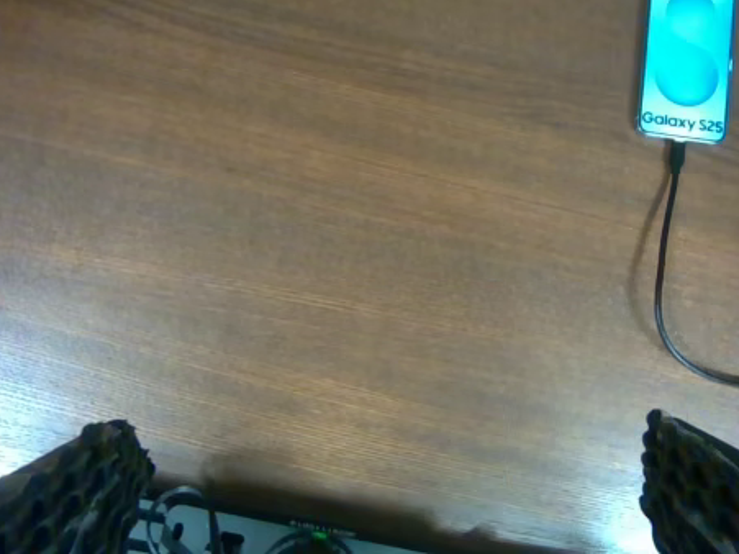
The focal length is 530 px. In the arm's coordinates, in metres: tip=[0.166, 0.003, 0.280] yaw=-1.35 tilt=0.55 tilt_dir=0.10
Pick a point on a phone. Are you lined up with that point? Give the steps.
Phone: pixel (687, 68)
Going straight down, the gripper lands at: (367, 340)
Gap right in the image ≈ 0.245 m
Gap up in the image ≈ 0.211 m
Image right, in the arm's axes = (cos(yaw), sin(yaw)) = (cos(-1.35), sin(-1.35)) = (0.219, -0.976)
Image up, in the arm's axes = (-sin(yaw), cos(yaw)) = (0.976, 0.219)
Move = gap right * image right + gap up * image up = 0.245 * (0.219, -0.976) + 0.211 * (0.976, 0.219) = (0.260, -0.193) m
Target = tip + move = (0.166, 0.003) + (0.260, -0.193) = (0.426, -0.190) m
Length of the move = sqrt(0.260^2 + (-0.193)^2) = 0.324 m
Lined up (within 0.02 m)? 0.324 >= 0.02, so no
